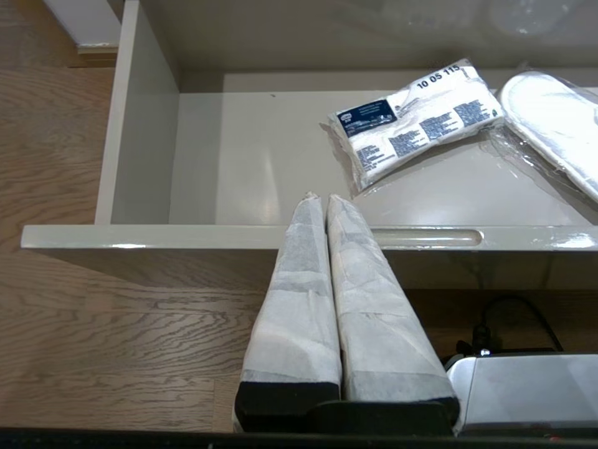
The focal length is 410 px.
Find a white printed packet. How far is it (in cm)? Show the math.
Pixel: (443, 108)
Opposite edges: (346, 152), (488, 88)
Apparent size = √((488 - 346)² + (152 - 88)²) = 156 px
Real size ≈ 19.3 cm
Depth = focal length × real size / apparent size = 410 × 19.3 / 156 = 50.7 cm
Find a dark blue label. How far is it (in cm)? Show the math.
Pixel: (374, 114)
Opposite edges: (342, 126), (391, 108)
Apparent size = √((391 - 342)² + (126 - 108)²) = 52 px
Real size ≈ 6.8 cm
Depth = focal length × real size / apparent size = 410 × 6.8 / 52 = 53.6 cm
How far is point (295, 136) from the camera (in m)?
0.557
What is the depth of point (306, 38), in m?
0.512
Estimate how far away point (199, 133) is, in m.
0.564
